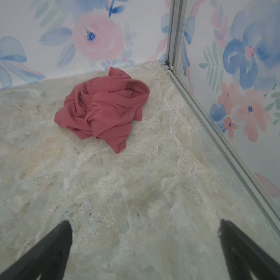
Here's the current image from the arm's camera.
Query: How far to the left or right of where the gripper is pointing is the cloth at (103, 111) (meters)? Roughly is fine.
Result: 0.08 m left, approximately.
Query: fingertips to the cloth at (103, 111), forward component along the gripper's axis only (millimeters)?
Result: About 228 mm along the axis.
